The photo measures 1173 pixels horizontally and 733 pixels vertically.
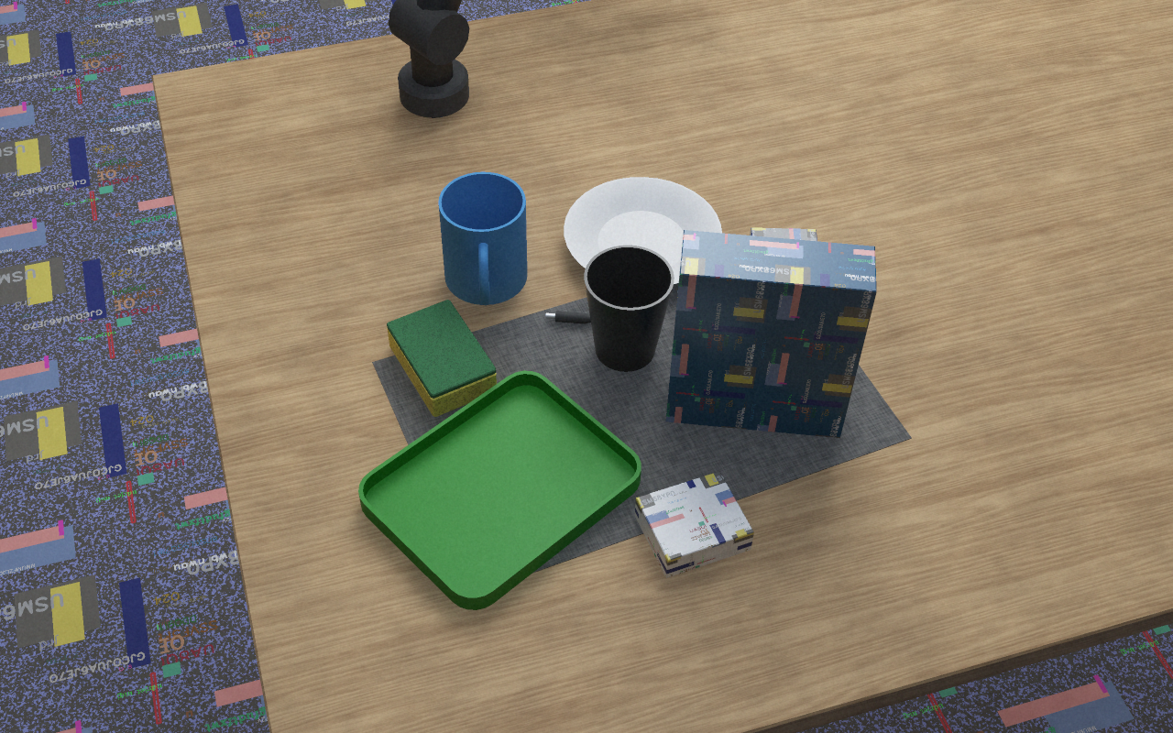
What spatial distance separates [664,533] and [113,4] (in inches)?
91.95

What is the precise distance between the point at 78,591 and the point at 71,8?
1.50 meters

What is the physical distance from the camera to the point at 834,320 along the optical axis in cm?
124.4

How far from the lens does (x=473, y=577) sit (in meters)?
1.26

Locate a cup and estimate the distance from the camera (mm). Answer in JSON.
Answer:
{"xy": [627, 287], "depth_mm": 1418}

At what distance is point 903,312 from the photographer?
58.20 inches

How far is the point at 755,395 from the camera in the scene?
1332 millimetres

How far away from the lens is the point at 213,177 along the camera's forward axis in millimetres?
1596

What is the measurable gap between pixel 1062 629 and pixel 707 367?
386mm

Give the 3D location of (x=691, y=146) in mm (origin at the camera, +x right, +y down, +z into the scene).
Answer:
(122, -255, 1644)

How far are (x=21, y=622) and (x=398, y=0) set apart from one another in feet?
3.69

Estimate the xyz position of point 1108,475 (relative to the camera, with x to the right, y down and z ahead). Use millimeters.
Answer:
(495, 103, 1346)

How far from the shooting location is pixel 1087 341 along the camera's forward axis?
145.7 cm

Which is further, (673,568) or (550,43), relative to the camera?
(550,43)

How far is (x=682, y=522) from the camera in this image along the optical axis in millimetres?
1266

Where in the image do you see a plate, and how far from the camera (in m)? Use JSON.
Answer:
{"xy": [637, 218], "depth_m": 1.557}

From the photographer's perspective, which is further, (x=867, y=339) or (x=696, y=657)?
(x=867, y=339)

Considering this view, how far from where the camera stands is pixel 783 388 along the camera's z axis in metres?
1.32

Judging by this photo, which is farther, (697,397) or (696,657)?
(697,397)
